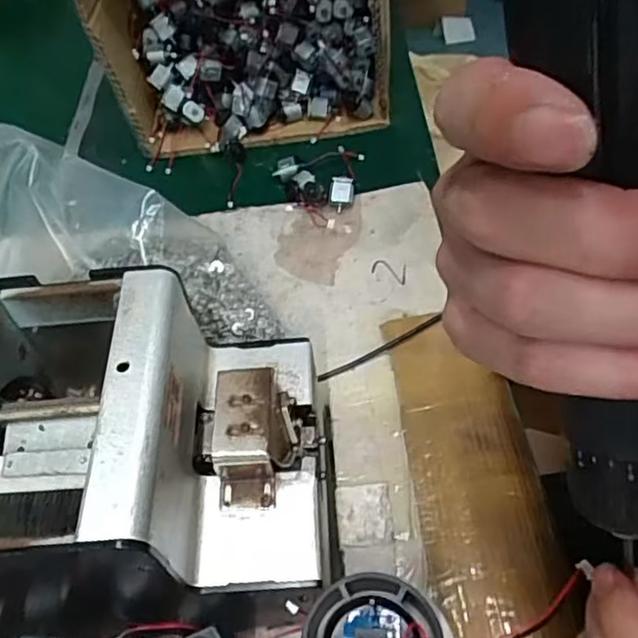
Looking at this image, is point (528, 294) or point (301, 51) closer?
point (528, 294)

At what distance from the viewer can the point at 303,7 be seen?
50.7 cm

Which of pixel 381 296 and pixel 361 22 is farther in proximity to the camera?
pixel 361 22

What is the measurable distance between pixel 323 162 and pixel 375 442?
0.830ft

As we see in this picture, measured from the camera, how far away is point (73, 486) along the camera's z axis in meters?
0.240

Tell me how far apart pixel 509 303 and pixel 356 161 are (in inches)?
15.75

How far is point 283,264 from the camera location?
465 mm

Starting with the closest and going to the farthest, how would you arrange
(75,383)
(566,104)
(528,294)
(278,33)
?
(566,104), (528,294), (75,383), (278,33)

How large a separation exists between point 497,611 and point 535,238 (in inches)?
9.33

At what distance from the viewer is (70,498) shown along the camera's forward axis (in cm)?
24.2

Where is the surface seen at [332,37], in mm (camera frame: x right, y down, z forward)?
(12, -248, 537)

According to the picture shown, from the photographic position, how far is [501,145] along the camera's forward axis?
121 mm

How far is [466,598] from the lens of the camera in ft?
1.007

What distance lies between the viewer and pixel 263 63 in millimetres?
542

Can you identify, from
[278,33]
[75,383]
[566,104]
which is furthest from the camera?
[278,33]

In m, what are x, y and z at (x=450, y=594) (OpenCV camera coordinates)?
(0.067, 0.140, 0.310)

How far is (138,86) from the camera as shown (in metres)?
0.533

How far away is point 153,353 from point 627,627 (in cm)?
18.9

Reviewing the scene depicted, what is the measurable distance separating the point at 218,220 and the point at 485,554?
319 millimetres

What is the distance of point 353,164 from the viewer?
514mm

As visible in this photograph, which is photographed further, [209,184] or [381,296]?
[209,184]

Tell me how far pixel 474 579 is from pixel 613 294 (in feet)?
0.738

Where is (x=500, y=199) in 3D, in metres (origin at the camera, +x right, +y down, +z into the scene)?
(0.040, -0.026, 0.136)
